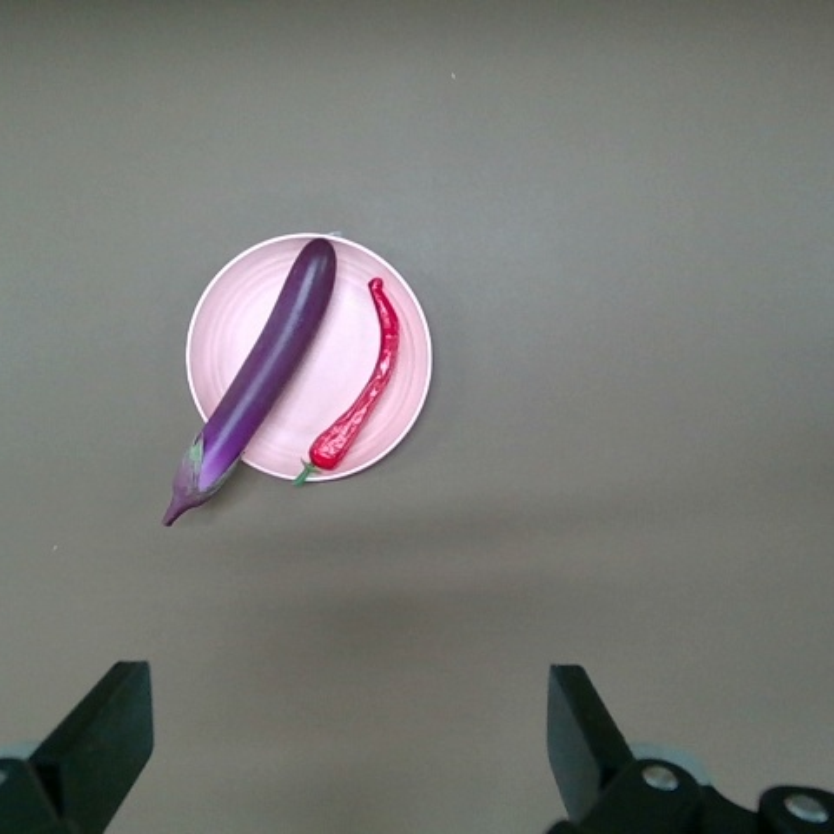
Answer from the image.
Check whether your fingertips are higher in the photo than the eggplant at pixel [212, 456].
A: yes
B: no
B
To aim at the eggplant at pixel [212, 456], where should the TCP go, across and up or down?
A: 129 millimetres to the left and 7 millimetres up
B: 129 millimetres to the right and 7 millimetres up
A
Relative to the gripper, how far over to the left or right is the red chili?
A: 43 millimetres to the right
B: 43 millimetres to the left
B
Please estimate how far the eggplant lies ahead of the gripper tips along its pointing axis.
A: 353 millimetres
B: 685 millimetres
A
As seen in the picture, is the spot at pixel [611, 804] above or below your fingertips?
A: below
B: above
A
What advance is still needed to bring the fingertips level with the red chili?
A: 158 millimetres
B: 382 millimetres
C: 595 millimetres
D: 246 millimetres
B
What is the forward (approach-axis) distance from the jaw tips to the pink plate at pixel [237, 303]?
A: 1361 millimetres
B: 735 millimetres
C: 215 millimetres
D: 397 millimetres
D
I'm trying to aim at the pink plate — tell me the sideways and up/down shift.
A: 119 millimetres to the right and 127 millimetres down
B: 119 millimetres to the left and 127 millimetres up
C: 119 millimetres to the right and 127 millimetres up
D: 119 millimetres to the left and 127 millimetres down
B
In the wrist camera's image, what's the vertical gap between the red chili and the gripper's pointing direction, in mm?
10 millimetres up
